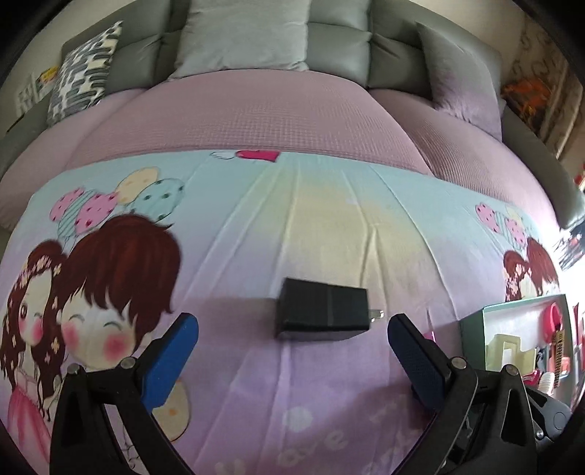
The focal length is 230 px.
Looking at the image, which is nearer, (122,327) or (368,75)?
(122,327)

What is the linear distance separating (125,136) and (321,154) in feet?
1.149

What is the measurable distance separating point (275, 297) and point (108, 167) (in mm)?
299

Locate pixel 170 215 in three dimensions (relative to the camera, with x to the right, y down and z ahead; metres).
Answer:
(-0.111, -0.033, 0.183)

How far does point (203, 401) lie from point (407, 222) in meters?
0.235

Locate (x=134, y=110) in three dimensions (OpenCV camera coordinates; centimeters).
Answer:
(-36.0, -32.3, 34.1)

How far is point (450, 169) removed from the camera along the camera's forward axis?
13.26 inches

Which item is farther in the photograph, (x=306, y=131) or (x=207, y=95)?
(x=207, y=95)

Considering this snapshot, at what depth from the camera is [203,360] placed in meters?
0.127

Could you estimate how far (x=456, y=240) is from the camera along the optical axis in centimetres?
20.0

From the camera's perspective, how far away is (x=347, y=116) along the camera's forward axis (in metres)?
0.345

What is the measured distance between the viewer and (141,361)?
6.4 cm

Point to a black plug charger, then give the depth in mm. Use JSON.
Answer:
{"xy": [322, 311], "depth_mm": 116}

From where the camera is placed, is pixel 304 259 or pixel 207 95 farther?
pixel 207 95

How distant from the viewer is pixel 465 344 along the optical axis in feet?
0.458

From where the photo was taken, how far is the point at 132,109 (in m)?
0.347

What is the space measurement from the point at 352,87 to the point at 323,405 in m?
0.676

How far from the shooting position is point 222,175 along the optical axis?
21.7 centimetres

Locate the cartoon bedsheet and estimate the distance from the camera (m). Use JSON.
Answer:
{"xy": [311, 227], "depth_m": 0.189}
